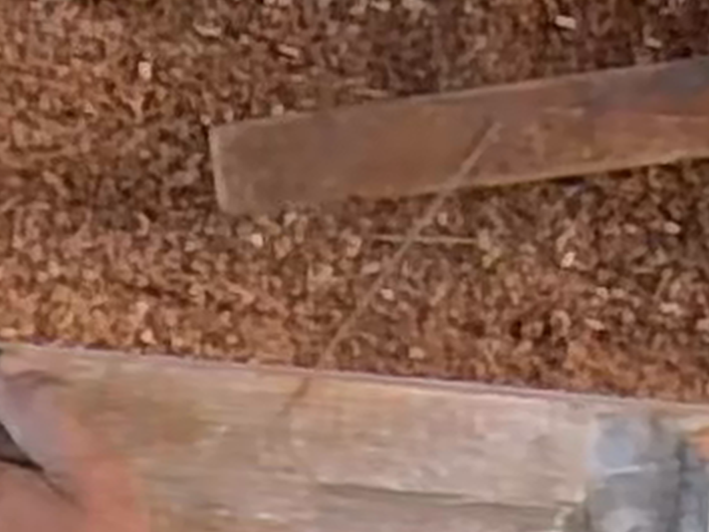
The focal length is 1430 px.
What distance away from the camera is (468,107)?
48.0 cm

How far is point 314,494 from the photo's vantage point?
0.475 m

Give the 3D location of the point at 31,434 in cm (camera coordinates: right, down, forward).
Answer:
(-10.5, 5.5, 46.0)

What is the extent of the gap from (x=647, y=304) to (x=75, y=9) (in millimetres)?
237

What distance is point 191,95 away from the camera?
1.745ft

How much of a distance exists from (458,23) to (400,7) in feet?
0.072

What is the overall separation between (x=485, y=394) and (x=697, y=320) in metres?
0.100

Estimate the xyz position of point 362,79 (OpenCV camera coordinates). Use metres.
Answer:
(0.003, -0.067, 0.518)

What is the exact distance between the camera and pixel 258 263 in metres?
0.544

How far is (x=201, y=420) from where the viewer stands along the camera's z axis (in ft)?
1.581

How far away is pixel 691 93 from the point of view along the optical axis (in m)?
0.469

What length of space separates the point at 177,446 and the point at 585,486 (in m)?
0.137

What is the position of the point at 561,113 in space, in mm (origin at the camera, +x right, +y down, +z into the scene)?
(68, -50, 476)

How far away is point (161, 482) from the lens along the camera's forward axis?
1.572ft

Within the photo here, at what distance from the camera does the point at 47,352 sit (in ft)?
1.589

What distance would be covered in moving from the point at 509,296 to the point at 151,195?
0.141m

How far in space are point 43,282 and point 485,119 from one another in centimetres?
18.9

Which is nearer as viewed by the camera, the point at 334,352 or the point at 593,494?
the point at 593,494

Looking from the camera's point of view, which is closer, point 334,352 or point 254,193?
point 254,193

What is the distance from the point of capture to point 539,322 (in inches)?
21.22

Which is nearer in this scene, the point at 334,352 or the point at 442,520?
the point at 442,520
